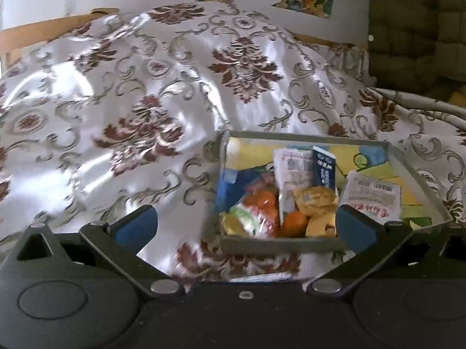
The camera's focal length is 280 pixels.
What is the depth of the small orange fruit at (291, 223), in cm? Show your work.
True size ≈ 2.9 cm
Edges: (283, 221), (306, 228)
Size in the image = √((306 - 283)² + (228 - 221)²) = 24 px
Distance = focal length · true size / size in the image = 280 · 2.9 / 24 = 33.8 cm
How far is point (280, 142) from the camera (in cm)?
53.0
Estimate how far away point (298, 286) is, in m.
0.060
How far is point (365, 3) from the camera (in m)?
0.977
